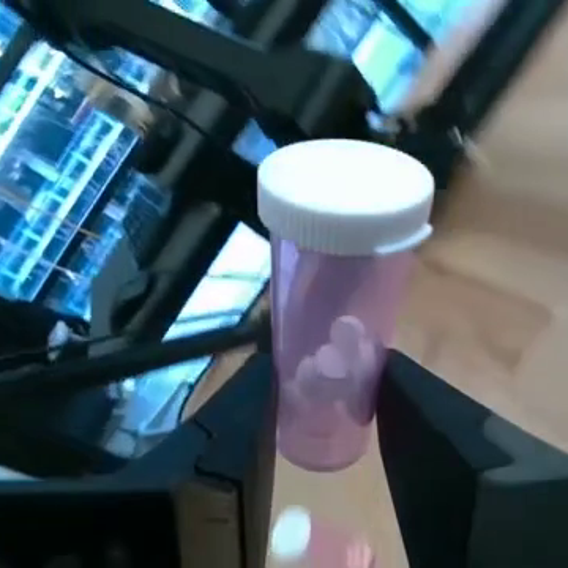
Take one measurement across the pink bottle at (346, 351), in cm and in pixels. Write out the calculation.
Actual size ≈ 6.4 cm
Opposite edges: (346, 141), (346, 466)
Size in the image = 466 - 141 = 325 px
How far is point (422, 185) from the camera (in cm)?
7.7
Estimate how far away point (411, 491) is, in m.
0.081
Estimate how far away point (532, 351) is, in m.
0.295
